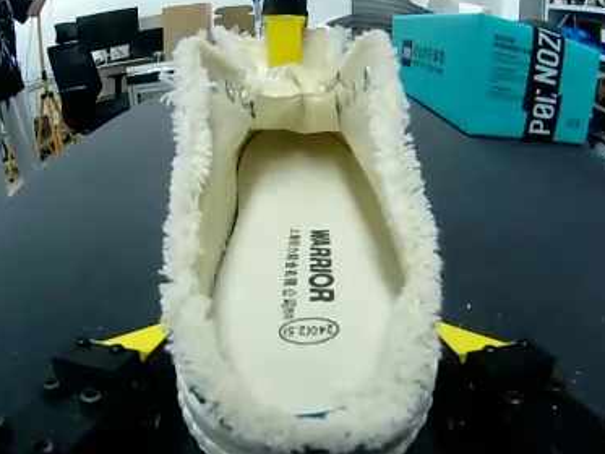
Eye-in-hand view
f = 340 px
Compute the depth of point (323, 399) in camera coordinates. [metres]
About 0.077 m from the camera.
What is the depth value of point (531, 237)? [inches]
7.1 in from the camera.
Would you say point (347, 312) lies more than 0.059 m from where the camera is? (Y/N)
Y
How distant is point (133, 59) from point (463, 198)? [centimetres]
About 293.6 cm apart.
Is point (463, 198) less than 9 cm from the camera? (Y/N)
N
